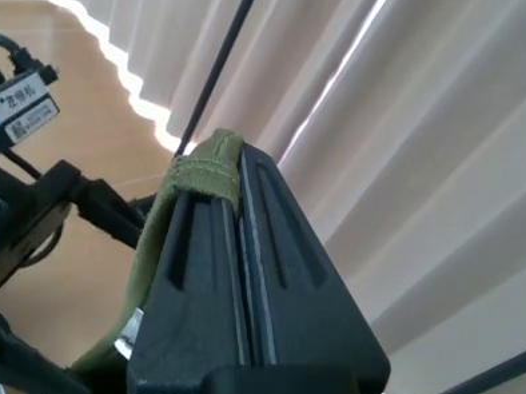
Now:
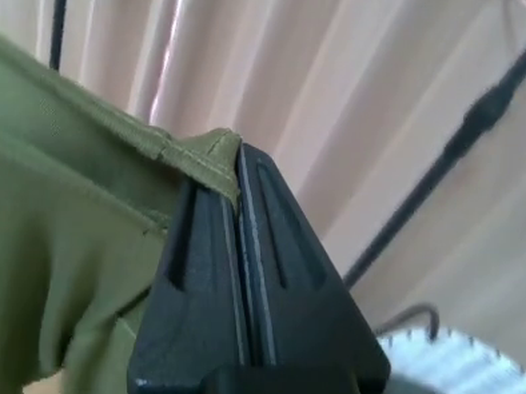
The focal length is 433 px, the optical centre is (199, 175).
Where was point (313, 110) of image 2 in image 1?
[489, 182]
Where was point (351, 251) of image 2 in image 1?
[487, 347]
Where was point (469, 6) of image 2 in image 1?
out of view
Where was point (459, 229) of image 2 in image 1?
out of view
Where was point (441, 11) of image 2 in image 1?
out of view
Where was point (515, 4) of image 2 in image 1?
out of view
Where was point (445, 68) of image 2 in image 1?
out of view
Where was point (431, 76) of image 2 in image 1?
out of view
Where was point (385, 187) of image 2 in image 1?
out of view
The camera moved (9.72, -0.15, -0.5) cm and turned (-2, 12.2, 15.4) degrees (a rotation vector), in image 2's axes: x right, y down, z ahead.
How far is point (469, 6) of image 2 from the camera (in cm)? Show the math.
Match in image 1: out of view, so can't triangulate
Estimated depth ≈ 63.0 cm
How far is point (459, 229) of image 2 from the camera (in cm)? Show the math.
Match in image 1: out of view, so can't triangulate
Estimated depth ≈ 76.2 cm
